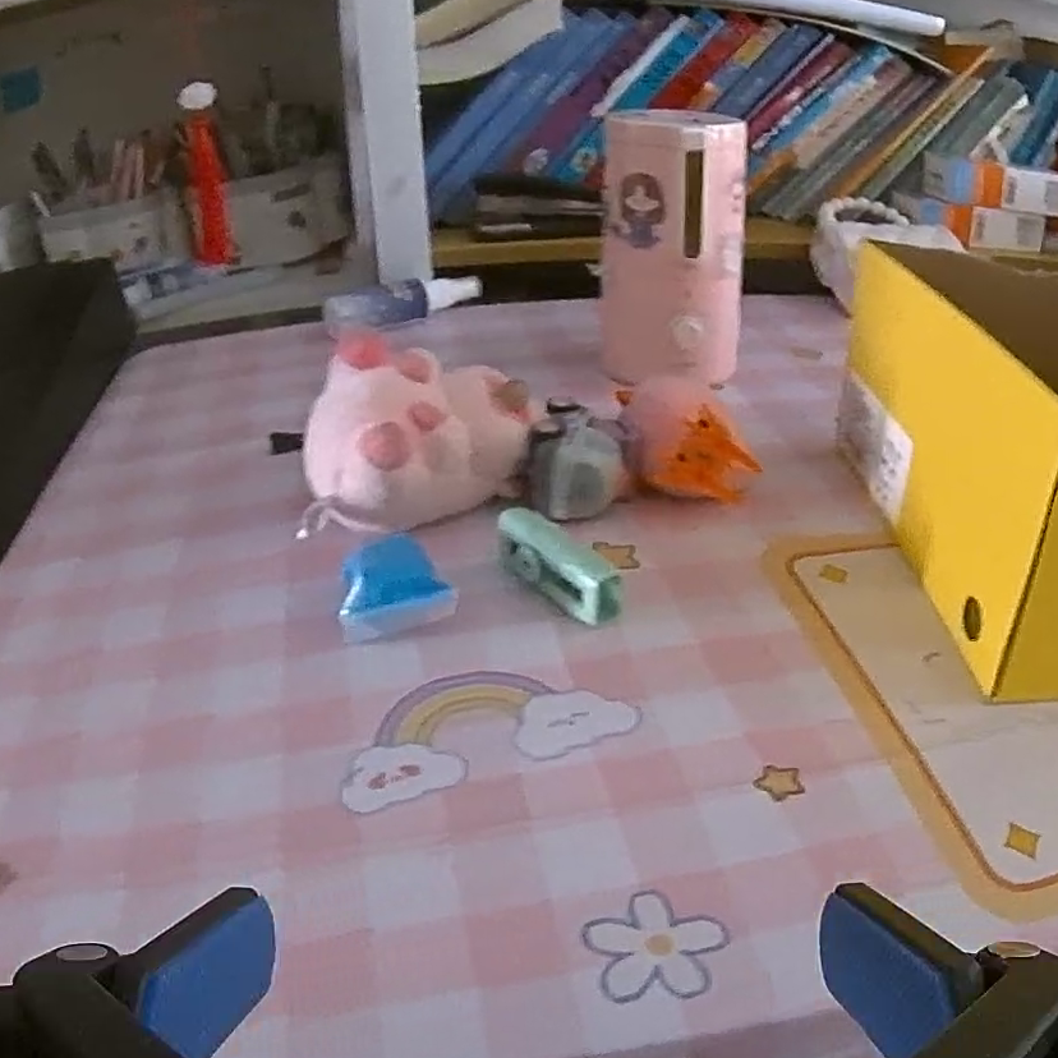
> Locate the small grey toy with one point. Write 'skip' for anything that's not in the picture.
(576, 472)
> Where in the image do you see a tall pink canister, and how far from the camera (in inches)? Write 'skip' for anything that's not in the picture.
(672, 248), 19.5 inches
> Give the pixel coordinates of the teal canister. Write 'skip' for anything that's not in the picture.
skip
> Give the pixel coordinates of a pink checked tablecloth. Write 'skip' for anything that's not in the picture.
(318, 797)
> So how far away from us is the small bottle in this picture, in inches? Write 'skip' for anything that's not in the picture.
25.1 inches
